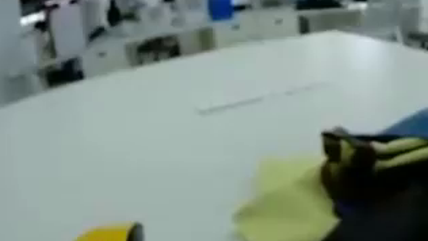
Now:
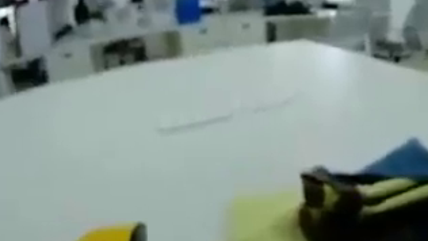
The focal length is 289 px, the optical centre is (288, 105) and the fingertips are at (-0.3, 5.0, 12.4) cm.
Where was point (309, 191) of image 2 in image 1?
[328, 147]
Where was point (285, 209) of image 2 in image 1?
[309, 167]
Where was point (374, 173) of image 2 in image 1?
[389, 134]
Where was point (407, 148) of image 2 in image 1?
[421, 115]
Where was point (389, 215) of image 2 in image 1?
[401, 169]
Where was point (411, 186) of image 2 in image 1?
[422, 144]
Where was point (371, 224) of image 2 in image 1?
[384, 176]
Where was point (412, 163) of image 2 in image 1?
[425, 126]
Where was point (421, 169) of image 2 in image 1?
out of view
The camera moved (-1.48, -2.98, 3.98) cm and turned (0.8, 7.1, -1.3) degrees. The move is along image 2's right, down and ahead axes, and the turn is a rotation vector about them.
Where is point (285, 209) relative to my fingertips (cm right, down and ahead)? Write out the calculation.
In image 1: (309, 167)
Lens distortion: too large to triangulate
Depth by eye ≈ 29.0 cm
Right of the camera ≈ -0.4 cm
Down from the camera ≈ 10.9 cm
From the fingertips = (right, down, depth) - fingertips = (-0.4, 10.9, 29.0) - (-0.3, 5.0, 12.4) = (-0.1, 5.9, 16.6) cm
Between the fingers? no
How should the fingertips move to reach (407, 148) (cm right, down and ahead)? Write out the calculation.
In image 1: (421, 115)
Lens distortion: noticeable, but triangulation still works here
With the camera's turn undone = (421, 115) rotated by (-0.8, -7.1, 1.3) degrees = (380, 121)
Parallax in x = 380 - 407 = -27 px
Pixels from centre = 380 - 288 = 92 px
Depth = (focal length × move right - pixels from centre × move ahead) / parallax = (289 × (-1.48) - 92 × 3.98) / (-27) = (-427.72 - 366.16) / (-27) = -793.88 / (-27) = 29.4 cm
Right of the camera ≈ 12.9 cm
Down from the camera ≈ 4.7 cm
From the fingertips = (right, down, depth) - fingertips = (12.9, 4.7, 29.4) - (-0.3, 5.0, 12.4) = (13.2, -0.3, 17.0) cm
Between the fingers? no
